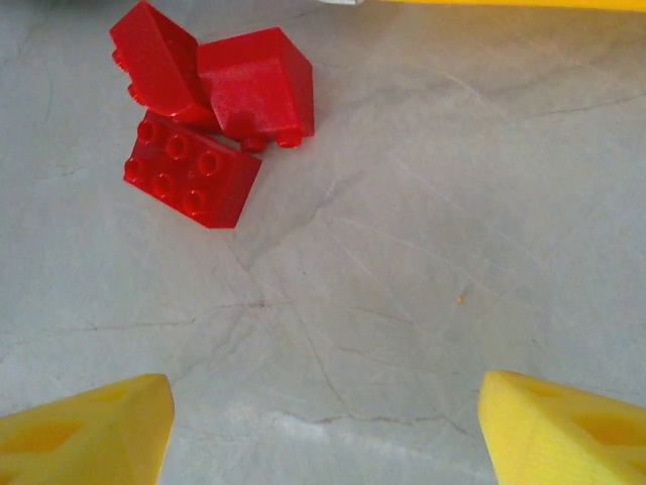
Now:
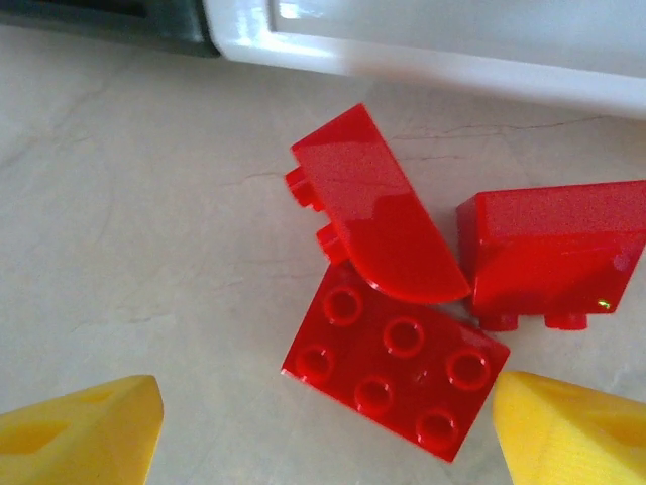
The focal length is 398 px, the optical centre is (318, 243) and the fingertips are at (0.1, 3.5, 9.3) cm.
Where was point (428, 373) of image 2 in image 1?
[191, 168]
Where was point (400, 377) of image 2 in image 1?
[178, 173]
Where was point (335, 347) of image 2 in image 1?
[146, 158]
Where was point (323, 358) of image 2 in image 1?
[137, 164]
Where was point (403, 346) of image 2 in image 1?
[177, 152]
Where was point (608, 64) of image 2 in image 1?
out of view
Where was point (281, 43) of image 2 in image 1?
out of view
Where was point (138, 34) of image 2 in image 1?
out of view
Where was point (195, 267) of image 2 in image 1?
[97, 135]
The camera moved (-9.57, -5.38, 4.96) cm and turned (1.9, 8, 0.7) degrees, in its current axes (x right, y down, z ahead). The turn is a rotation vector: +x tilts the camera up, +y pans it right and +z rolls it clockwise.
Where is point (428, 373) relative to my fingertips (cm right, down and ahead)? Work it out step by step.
Match in image 1: (191, 168)
Lens distortion: small
Without the rotation = (191, 168) rotated by (-1.9, -8, -0.7) degrees = (127, 180)
Parallax in x = 127 - 428 = -301 px
Pixels from centre = 127 - 318 = -191 px
Depth = (focal length * move right - pixels from centre * move ahead) / parallax = (398 * (-9.57) - (-191) * 4.96) / (-301) = (-3808.86 - (-947.36)) / (-301) = -2861.5 / (-301) = 9.5 cm
Right of the camera = (x - centre x) * depth / focal length = (428 - 318) * 9.5 / 398 = 2.6 cm
Down from the camera = (y - centre y) * depth / focal length = (373 - 243) * 9.5 / 398 = 3.1 cm
Offset = (right, down, depth) - fingertips = (2.6, 3.1, 9.5) - (0.1, 3.5, 9.3) = (2.5, -0.4, 0.2) cm
Between the fingers? maybe
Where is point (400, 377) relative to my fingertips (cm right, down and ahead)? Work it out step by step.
Match in image 1: (178, 173)
Lens distortion: small
Without the rotation = (178, 173) rotated by (-1.9, -8, -0.7) degrees = (112, 185)
Parallax in x = 112 - 400 = -288 px
Pixels from centre = 112 - 318 = -206 px
Depth = (focal length * move right - pixels from centre * move ahead) / parallax = (398 * (-9.57) - (-206) * 4.96) / (-288) = (-3808.86 - (-1021.76)) / (-288) = -2787.1 / (-288) = 9.7 cm
Right of the camera = (x - centre x) * depth / focal length = (400 - 318) * 9.7 / 398 = 2.0 cm
Down from the camera = (y - centre y) * depth / focal length = (377 - 243) * 9.7 / 398 = 3.3 cm
Offset = (right, down, depth) - fingertips = (2.0, 3.3, 9.7) - (0.1, 3.5, 9.3) = (1.9, -0.2, 0.4) cm
Between the fingers? yes
